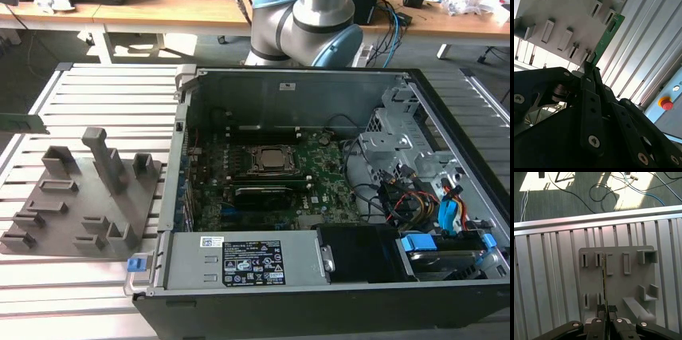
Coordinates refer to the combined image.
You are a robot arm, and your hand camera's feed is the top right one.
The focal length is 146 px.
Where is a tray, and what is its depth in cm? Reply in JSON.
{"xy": [570, 14], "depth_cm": 33.0}
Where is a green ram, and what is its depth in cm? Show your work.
Location: (609, 33)
Endpoints: (591, 62), (620, 15)
Apparent size = √((620 - 591)² + (62 - 15)²) = 55 px
True size ≈ 5.9 cm
Distance from the camera = focal length × true size / apparent size = 146 × 5.9 / 55 = 15.7 cm
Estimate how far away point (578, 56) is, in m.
0.379
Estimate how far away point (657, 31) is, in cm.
35.3
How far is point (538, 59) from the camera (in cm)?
39.4
